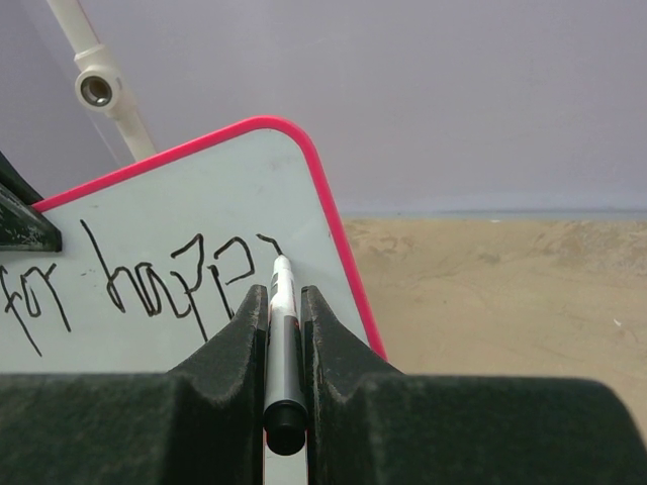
Find the depth of the spot at (414, 371).
It's 41.1 centimetres away.

Does the spot at (364, 231) sit beyond the 100 centimetres mark from the camera? True or false?
false

hey which is further back, the spot at (119, 77) or the spot at (122, 419)
The spot at (119, 77), it's more distant.

hey which is further back, the spot at (128, 193) or the spot at (497, 50)
Looks like the spot at (497, 50).

From the camera, how far is the spot at (453, 317)?
About 44.7 centimetres.

